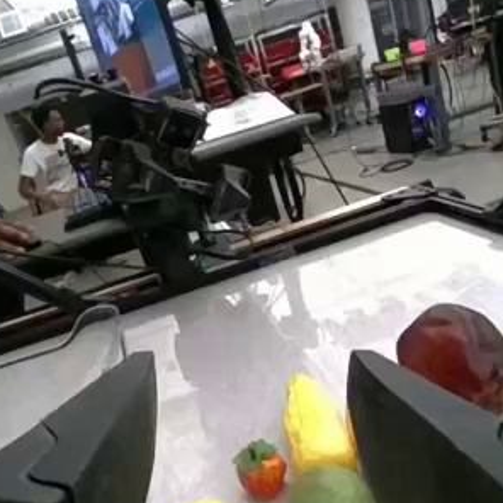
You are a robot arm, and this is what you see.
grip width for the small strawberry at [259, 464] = 31 mm
